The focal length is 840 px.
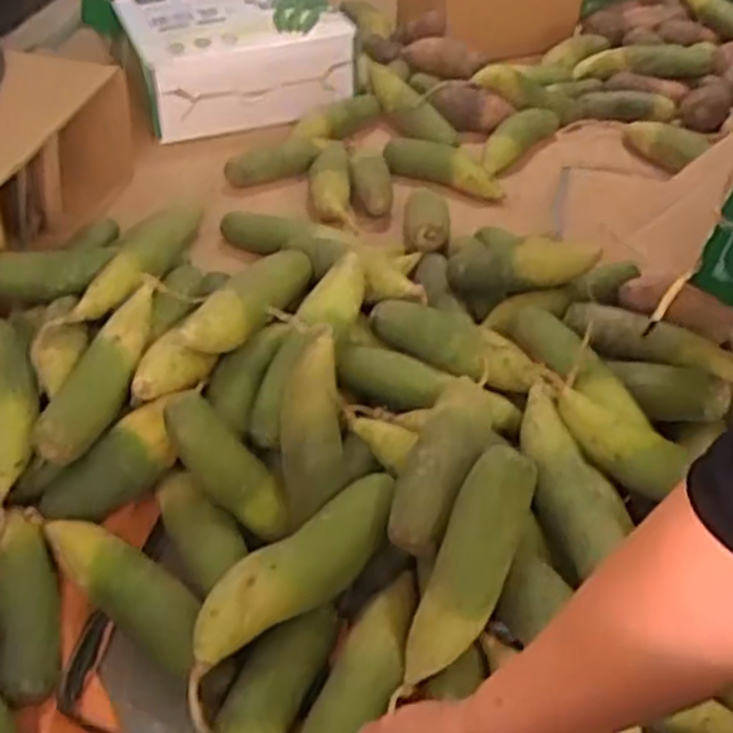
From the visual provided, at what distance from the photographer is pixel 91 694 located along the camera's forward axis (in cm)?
66.3

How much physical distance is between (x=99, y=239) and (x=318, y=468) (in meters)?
0.494

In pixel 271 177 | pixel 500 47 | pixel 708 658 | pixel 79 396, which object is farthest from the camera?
pixel 500 47

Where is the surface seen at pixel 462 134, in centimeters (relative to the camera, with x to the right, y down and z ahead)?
(16.4, -39.7, 142.9)

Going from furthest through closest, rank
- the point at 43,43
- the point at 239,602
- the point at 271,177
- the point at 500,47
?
the point at 500,47 > the point at 43,43 > the point at 271,177 > the point at 239,602

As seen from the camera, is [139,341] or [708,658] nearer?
[708,658]

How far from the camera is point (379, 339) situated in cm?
88.8

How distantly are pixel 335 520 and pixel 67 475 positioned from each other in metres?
0.255

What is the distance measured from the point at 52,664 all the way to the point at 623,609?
0.483 m

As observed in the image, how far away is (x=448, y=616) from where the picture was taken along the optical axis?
623mm

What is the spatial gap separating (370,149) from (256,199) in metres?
0.223

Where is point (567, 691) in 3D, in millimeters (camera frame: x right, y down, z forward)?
(90, 146, 385)

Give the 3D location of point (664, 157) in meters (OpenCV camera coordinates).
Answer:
(0.493, -0.347, 1.389)

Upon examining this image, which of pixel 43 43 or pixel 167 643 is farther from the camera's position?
pixel 43 43

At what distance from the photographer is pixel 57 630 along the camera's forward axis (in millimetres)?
676

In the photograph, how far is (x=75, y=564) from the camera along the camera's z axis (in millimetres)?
700

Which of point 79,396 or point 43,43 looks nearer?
point 79,396

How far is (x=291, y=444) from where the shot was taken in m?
0.729

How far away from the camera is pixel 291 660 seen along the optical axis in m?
0.654

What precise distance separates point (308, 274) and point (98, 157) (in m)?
0.593

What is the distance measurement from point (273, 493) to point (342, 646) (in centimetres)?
14.6

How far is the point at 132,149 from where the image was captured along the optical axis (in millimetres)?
1351

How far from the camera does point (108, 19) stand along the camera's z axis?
57.03 inches
